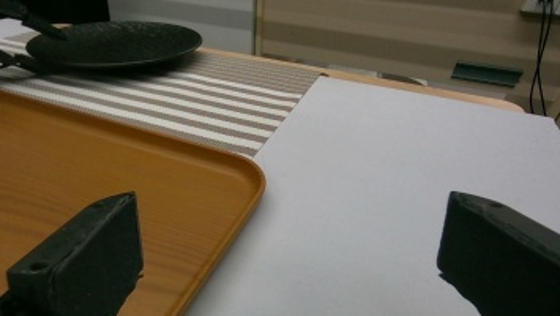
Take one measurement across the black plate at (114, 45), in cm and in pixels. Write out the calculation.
Physical size ≈ 20.0 cm
Opposite edges: (27, 45), (199, 45)
Size in the image = 199 − 27 = 172 px
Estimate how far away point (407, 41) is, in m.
1.278
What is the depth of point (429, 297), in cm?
16.9
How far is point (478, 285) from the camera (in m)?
0.079
